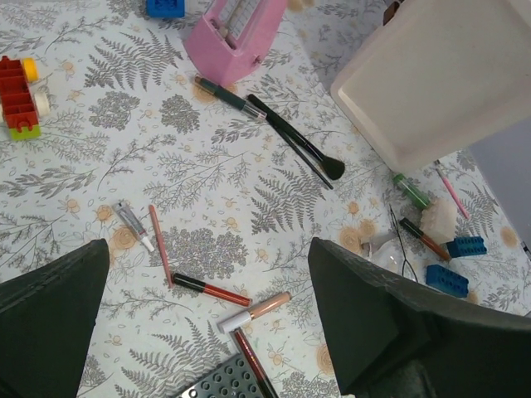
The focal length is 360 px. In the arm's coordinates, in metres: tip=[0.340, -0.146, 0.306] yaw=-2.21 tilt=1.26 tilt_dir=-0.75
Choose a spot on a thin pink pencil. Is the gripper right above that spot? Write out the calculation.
Thin pink pencil: pixel (151, 207)
Spot straight below the gripper: (127, 306)
Offset right in the picture ≈ 0.019 m
Offset up in the picture ≈ 0.121 m
Picture right, in the arm's axes = (cos(yaw), sin(yaw)) = (cos(-2.21), sin(-2.21)) = (-0.597, -0.803)
Picture up, in the arm's axes = (-sin(yaw), cos(yaw)) = (0.803, -0.597)
Move = offset right × picture right + offset up × picture up = 0.019 × (-0.597, -0.803) + 0.121 × (0.803, -0.597) = (0.086, -0.087) m
Target = tip + move = (0.340, -0.146) + (0.086, -0.087) = (0.426, -0.233) m
Length of the move = √(0.086² + (-0.087)²) = 0.122 m
Lined up (within 0.02 m)? 0.122 ≥ 0.02, so no
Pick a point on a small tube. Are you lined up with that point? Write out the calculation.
Small tube: pixel (122, 209)
Spot straight below the gripper: (127, 306)
Offset right in the picture ≈ -0.017 m
Offset up in the picture ≈ 0.113 m
Picture right, in the arm's axes = (cos(yaw), sin(yaw)) = (cos(-2.21), sin(-2.21)) = (-0.597, -0.803)
Picture up, in the arm's axes = (-sin(yaw), cos(yaw)) = (0.803, -0.597)
Move = offset right × picture right + offset up × picture up = -0.017 × (-0.597, -0.803) + 0.113 × (0.803, -0.597) = (0.101, -0.054) m
Target = tip + move = (0.340, -0.146) + (0.101, -0.054) = (0.441, -0.200) m
Length of the move = √(0.101² + (-0.054)²) = 0.115 m
Lined up (within 0.02 m)? 0.115 ≥ 0.02, so no
